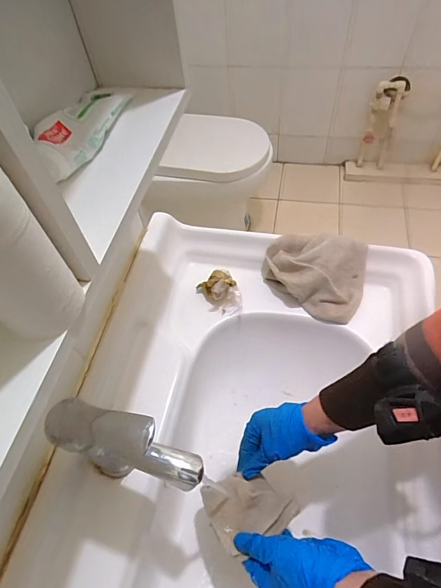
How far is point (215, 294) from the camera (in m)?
0.589
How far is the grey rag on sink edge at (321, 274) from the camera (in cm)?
62.1
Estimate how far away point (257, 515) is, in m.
0.438
